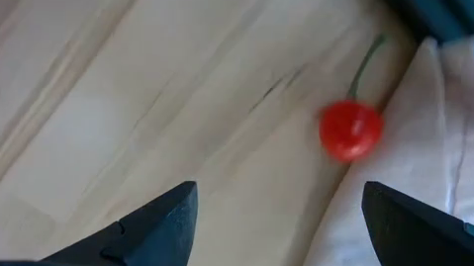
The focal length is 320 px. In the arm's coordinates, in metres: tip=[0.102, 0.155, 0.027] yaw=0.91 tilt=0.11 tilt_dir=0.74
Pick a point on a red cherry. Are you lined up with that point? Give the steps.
Red cherry: pixel (350, 126)
Spot straight below the gripper: (269, 149)
Gap right in the picture ≈ 0.033 m
Gap up in the picture ≈ 0.014 m
Picture right, in the arm's axes = (cos(yaw), sin(yaw)) = (cos(0.91), sin(0.91)) = (0.614, 0.790)
Picture up, in the arm's axes = (-sin(yaw), cos(yaw)) = (-0.790, 0.614)
Move = gap right × picture right + gap up × picture up = 0.033 × (0.614, 0.790) + 0.014 × (-0.790, 0.614) = (0.009, 0.035) m
Target = tip + move = (0.102, 0.155) + (0.009, 0.035) = (0.111, 0.190) m
Distance to move = √(0.009² + 0.035²) = 0.036 m
Lined up (within 0.02 m)? 0.036 ≥ 0.02, so no
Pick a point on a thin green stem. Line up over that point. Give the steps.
Thin green stem: pixel (379, 40)
Spot straight below the gripper: (269, 149)
Gap right in the picture ≈ 0.048 m
Gap up in the picture ≈ 0.049 m
Picture right, in the arm's axes = (cos(yaw), sin(yaw)) = (cos(0.91), sin(0.91)) = (0.614, 0.790)
Picture up, in the arm's axes = (-sin(yaw), cos(yaw)) = (-0.790, 0.614)
Move = gap right × picture right + gap up × picture up = 0.048 × (0.614, 0.790) + 0.049 × (-0.790, 0.614) = (-0.009, 0.068) m
Target = tip + move = (0.102, 0.155) + (-0.009, 0.068) = (0.093, 0.223) m
Distance to move = √((-0.009)² + 0.068²) = 0.069 m
Lined up before the move (within 0.02 m)? 0.069 ≥ 0.02, so no
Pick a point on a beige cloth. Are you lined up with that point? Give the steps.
Beige cloth: pixel (436, 157)
Spot straight below the gripper: (269, 149)
Gap right in the picture ≈ 0.063 m
Gap up in the picture ≈ 0.006 m (measured in the arm's xy plane; from this camera angle, the point appears below the landing spot)
Picture right, in the arm's axes = (cos(yaw), sin(yaw)) = (cos(0.91), sin(0.91)) = (0.614, 0.790)
Picture up, in the arm's axes = (-sin(yaw), cos(yaw)) = (-0.790, 0.614)
Move = gap right × picture right + gap up × picture up = 0.063 × (0.614, 0.790) + 0.006 × (-0.790, 0.614) = (0.034, 0.053) m
Target = tip + move = (0.102, 0.155) + (0.034, 0.053) = (0.136, 0.208) m
Distance to move = √(0.034² + 0.053²) = 0.063 m
Lined up (within 0.02 m)? 0.063 ≥ 0.02, so no
